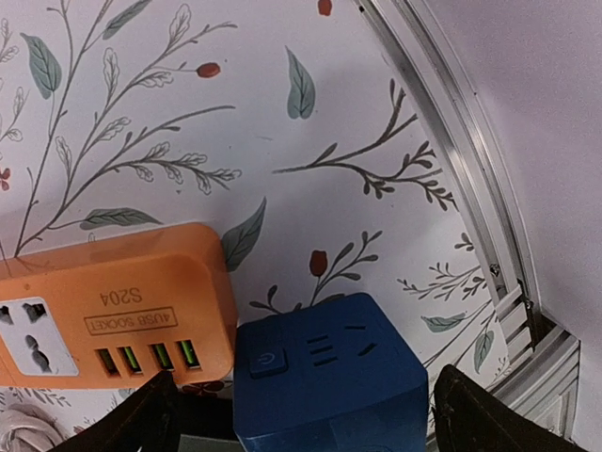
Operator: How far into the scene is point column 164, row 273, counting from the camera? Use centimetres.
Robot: 8.6
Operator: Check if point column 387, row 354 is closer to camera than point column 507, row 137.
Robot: yes
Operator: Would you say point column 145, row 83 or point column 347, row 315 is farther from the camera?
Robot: point column 347, row 315
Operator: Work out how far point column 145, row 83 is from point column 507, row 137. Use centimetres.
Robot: 18.1
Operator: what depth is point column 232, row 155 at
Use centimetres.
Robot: 11.1
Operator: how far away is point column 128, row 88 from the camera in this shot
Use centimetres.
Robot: 9.7
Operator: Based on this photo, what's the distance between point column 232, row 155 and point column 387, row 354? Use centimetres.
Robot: 8.7
